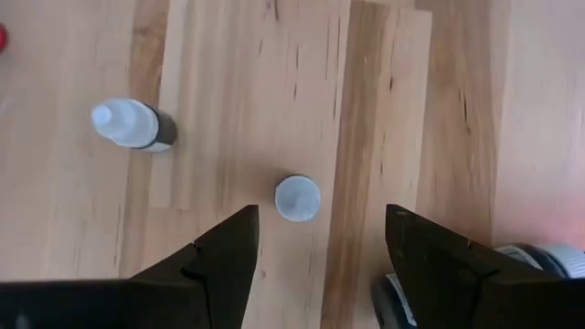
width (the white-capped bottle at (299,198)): 0.017 m
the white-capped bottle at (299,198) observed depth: 0.111 m
